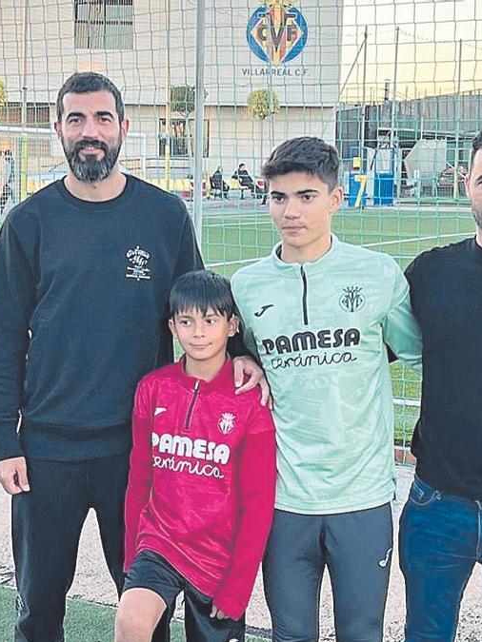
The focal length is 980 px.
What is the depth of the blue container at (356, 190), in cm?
893.0
